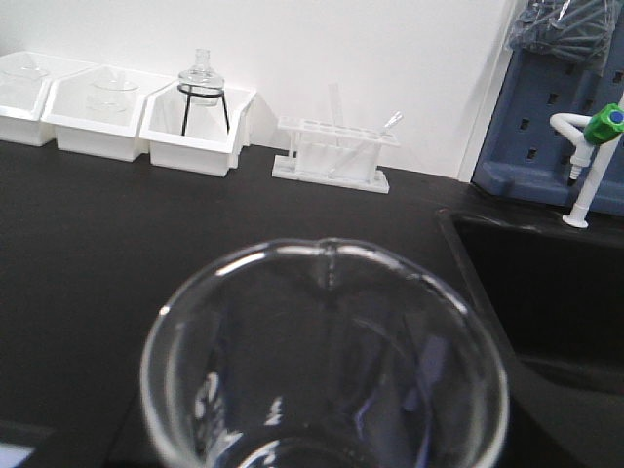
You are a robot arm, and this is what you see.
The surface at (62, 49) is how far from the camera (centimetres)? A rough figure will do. About 95 centimetres.
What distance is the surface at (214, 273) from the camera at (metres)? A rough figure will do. Maybe 0.11 metres.
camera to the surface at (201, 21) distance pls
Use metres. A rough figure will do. Approximately 0.92 metres.
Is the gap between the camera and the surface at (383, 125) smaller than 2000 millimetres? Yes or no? Yes.
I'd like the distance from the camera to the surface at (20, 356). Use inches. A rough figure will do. Somewhere near 16 inches.
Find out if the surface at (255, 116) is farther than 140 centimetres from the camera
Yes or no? No.
